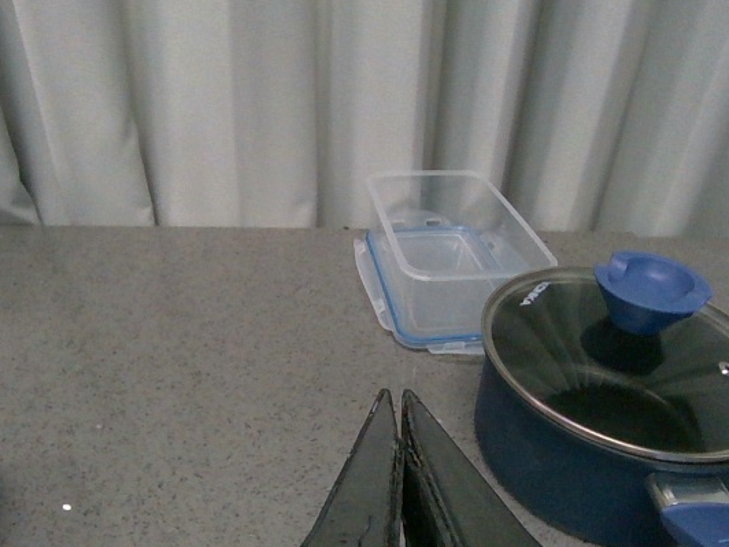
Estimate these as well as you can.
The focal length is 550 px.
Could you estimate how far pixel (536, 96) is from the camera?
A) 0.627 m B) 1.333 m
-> A
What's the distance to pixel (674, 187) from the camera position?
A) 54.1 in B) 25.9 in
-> B
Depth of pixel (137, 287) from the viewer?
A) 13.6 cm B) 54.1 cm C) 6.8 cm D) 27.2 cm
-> B
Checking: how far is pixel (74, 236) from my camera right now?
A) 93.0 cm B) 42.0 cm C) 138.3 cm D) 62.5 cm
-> D
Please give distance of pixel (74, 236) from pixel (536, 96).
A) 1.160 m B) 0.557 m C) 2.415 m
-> B
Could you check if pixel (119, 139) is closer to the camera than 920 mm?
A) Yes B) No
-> A
